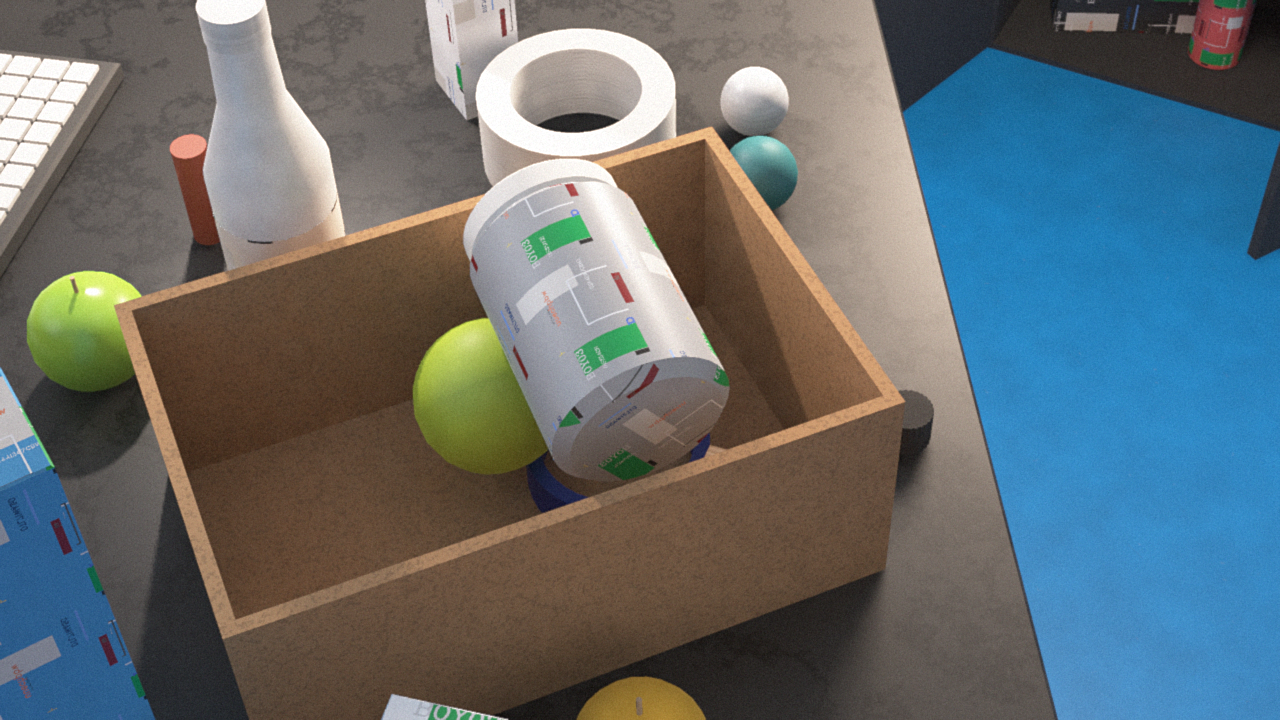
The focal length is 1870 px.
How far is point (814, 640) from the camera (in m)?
0.865
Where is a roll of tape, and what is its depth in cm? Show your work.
Pixel: (569, 87)
Edge pixels: (479, 119), (671, 72)
Span in the image = sqrt((671 - 479)^2 + (119 - 72)^2) = 198 px
Actual span: about 11.4 cm
Distance from the camera = focal length * actual span / span in the image = 1870 * 11.4 / 198 = 107.7 cm
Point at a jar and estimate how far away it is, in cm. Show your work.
Pixel: (592, 322)
Edge pixels: (508, 360), (673, 277)
Span in the image = sqrt((673 - 508)^2 + (360 - 277)^2) = 185 px
Actual span: about 8.0 cm
Distance from the camera = focal length * actual span / span in the image = 1870 * 8.0 / 185 = 80.9 cm
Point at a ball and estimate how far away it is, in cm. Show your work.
Pixel: (768, 168)
Edge pixels: (749, 137), (790, 195)
Span in the image = sqrt((790 - 749)^2 + (195 - 137)^2) = 71 px
Actual span: about 3.9 cm
Distance from the camera = focal length * actual span / span in the image = 1870 * 3.9 / 71 = 102.7 cm
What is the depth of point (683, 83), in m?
1.143
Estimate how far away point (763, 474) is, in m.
0.799
